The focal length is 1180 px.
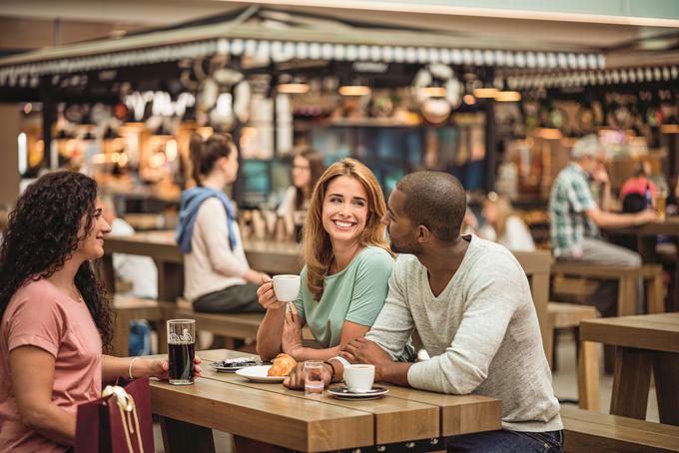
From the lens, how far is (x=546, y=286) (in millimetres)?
6445

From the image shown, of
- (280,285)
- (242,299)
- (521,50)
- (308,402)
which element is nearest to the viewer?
(308,402)

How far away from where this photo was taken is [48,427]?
3131 mm

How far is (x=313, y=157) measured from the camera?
348 inches

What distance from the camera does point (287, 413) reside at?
301 centimetres

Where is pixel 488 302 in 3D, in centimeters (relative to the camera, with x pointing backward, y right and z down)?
(-330, 42, 21)

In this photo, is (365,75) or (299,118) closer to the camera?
(365,75)

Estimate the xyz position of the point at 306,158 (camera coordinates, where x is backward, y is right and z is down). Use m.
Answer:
(-8.79, -0.25, -0.51)

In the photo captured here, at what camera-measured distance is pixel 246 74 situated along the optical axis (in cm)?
1192

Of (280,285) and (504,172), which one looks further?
(504,172)

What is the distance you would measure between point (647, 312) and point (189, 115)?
712 cm

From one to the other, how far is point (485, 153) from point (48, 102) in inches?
231

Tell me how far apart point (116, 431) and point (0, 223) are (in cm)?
666

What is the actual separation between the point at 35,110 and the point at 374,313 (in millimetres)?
17396

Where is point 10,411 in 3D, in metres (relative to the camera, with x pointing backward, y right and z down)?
(-3.24, -0.91, 0.51)

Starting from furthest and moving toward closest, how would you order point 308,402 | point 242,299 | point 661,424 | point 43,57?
1. point 43,57
2. point 242,299
3. point 661,424
4. point 308,402

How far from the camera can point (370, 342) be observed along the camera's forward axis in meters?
3.61

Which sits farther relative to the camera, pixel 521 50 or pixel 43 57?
pixel 43 57

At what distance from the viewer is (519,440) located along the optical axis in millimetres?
3393

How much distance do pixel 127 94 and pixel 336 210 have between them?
11.8 meters

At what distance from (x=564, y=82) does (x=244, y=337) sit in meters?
10.2

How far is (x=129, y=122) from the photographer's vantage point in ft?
51.8

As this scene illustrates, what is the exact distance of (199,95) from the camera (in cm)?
1182
